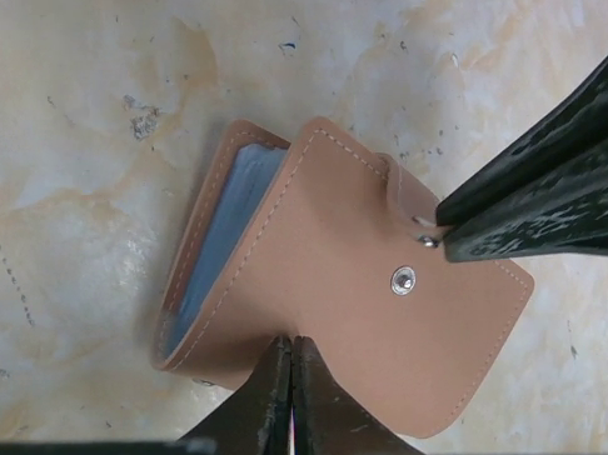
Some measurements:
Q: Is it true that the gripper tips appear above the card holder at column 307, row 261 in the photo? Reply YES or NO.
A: NO
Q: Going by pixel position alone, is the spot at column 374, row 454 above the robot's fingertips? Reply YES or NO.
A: NO
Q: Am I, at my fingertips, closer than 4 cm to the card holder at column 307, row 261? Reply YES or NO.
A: YES
